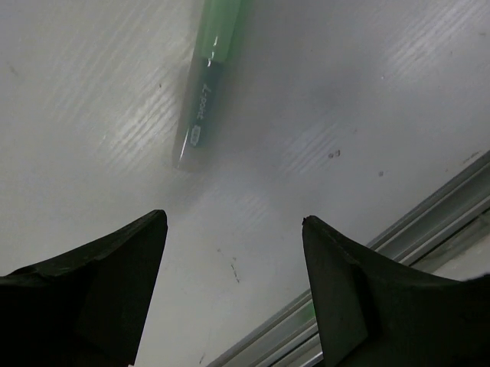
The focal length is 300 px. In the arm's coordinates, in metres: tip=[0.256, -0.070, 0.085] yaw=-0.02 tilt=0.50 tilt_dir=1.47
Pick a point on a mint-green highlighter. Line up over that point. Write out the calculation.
Mint-green highlighter: pixel (205, 83)
Spot straight below the gripper: (232, 172)
Offset right in the image ≈ -0.016 m
Offset up in the image ≈ 0.061 m
Image right, in the arm's axes = (cos(yaw), sin(yaw)) = (cos(-0.02), sin(-0.02)) = (1.000, -0.020)
Image up, in the arm's axes = (-sin(yaw), cos(yaw)) = (0.020, 1.000)
Move = offset right × image right + offset up × image up = -0.016 × (1.000, -0.020) + 0.061 × (0.020, 1.000) = (-0.015, 0.061) m
Target = tip + move = (0.256, -0.070) + (-0.015, 0.061) = (0.241, -0.009) m
Distance to move = √((-0.015)² + 0.061²) = 0.063 m
Lined up before moving (within 0.02 m)? 0.063 ≥ 0.02, so no
